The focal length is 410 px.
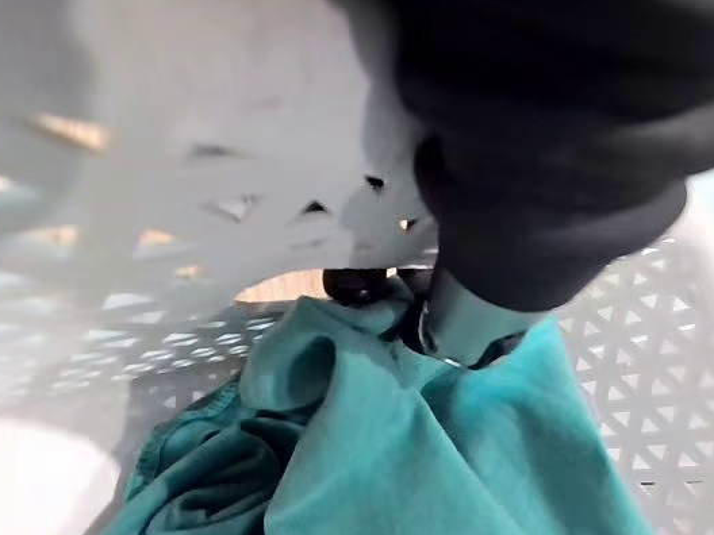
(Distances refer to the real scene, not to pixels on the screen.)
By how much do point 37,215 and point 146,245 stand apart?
18 mm

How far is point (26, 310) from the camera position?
0.090 m

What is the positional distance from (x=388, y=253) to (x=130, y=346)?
3.60 inches

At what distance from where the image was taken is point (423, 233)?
94 mm

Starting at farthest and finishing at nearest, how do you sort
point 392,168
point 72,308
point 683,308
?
point 683,308
point 72,308
point 392,168

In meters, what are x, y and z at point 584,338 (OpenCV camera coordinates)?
(0.090, 0.028, 0.163)

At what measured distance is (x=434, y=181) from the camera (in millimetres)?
68

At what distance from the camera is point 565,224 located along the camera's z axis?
2.40 inches

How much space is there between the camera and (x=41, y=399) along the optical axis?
0.506ft

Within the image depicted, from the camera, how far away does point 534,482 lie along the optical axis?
0.407 ft

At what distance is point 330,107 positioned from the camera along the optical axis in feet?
0.198

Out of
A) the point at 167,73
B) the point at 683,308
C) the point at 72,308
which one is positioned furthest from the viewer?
the point at 683,308

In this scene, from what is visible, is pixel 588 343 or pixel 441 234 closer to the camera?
pixel 441 234

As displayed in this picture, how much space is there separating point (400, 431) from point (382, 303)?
3.6 cm

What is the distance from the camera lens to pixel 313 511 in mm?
101

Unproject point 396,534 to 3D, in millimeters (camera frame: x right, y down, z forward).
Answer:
(10, 66, 102)

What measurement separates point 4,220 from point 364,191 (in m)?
0.059

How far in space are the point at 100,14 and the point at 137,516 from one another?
0.148 m

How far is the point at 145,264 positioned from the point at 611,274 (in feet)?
0.516

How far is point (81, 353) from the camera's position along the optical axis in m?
0.126

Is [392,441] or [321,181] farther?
[392,441]

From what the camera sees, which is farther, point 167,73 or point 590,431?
point 590,431

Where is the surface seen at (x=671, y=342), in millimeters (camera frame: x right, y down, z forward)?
(108, 26, 140)
